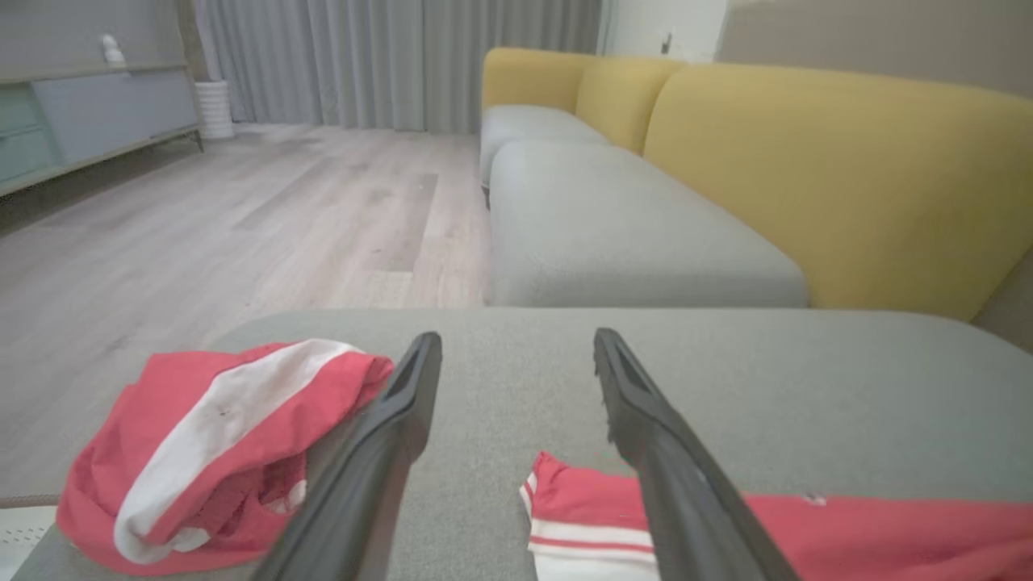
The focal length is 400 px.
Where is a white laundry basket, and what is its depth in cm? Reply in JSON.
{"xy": [213, 91], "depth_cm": 255.5}
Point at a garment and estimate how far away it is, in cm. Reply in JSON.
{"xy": [184, 489], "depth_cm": 17.7}
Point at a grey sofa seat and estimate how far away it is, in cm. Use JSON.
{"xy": [611, 239], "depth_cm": 73.9}
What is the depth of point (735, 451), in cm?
30.8
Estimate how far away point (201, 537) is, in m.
0.206
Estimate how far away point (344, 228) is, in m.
1.581
